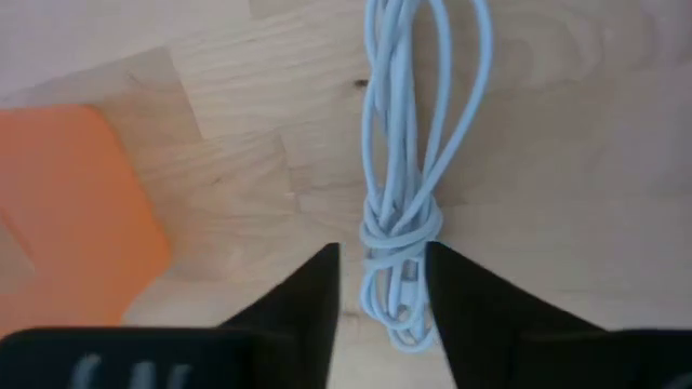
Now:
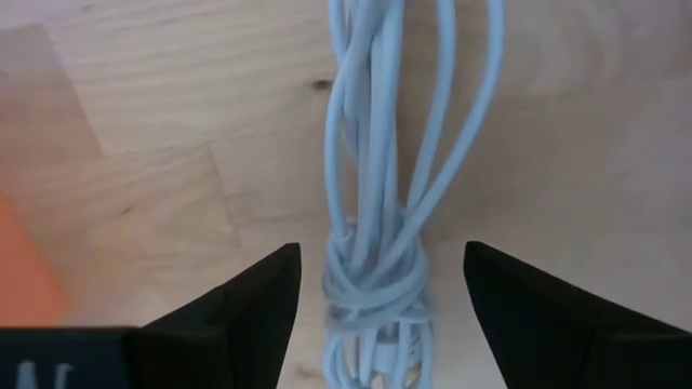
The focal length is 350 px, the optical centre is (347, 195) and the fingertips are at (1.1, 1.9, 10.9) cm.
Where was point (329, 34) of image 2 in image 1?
[364, 47]
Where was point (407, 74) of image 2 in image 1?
[422, 75]
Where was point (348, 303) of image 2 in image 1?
[379, 244]
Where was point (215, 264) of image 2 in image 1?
[281, 222]
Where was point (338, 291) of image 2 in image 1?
[372, 236]
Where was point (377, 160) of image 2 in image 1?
[396, 142]
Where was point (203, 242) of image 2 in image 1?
[272, 205]
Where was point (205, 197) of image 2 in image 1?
[275, 169]
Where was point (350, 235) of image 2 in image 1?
[380, 196]
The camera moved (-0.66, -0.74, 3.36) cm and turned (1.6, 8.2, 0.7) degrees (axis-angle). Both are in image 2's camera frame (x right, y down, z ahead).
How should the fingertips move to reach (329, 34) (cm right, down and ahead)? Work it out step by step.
Same point in image 1: (364, 47)
Lens distortion: small
With the camera's turn undone = (364, 47) rotated by (-1.6, -8.2, -0.7) degrees = (312, 58)
Shift in y = 58 - 34 = 24 px
Pixels from centre = 58 - 195 = -137 px
Depth = (focal length × move down - pixels from centre × move ahead) / shift = (350 × (-0.74) - (-137) × 3.36) / 24 = (-259 - (-460.32)) / 24 = 201.32 / 24 = 8.4 cm
Right of the camera = (x - centre x) × depth / focal length = (329 - 347) × 8.4 / 350 = -0.4 cm
Down from the camera = (y - centre y) × depth / focal length = (34 - 195) × 8.4 / 350 = -3.9 cm
From the fingertips = (right, down, depth) - fingertips = (-0.4, -3.9, 8.4) - (1.1, 1.9, 10.9) = (-1.5, -5.8, -2.5) cm
Would the fingertips close on that exact spot? no
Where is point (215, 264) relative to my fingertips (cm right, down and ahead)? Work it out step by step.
Same point in image 1: (281, 222)
Lens distortion: small
With the camera's turn undone = (281, 222) rotated by (-1.6, -8.2, -0.7) degrees = (227, 234)
Shift in y = 234 - 264 = -30 px
Pixels from centre = 234 - 195 = 39 px
Depth = (focal length × move down - pixels from centre × move ahead) / shift = (350 × (-0.74) - 39 × 3.36) / (-30) = (-259 - 131.04) / (-30) = -390.04 / (-30) = 13.0 cm
Right of the camera = (x - centre x) × depth / focal length = (215 - 347) × 13.0 / 350 = -4.9 cm
Down from the camera = (y - centre y) × depth / focal length = (264 - 195) × 13.0 / 350 = 2.6 cm
From the fingertips = (right, down, depth) - fingertips = (-4.9, 2.6, 13.0) - (1.1, 1.9, 10.9) = (-6.0, 0.7, 2.1) cm
Would the fingertips close on that exact spot? no
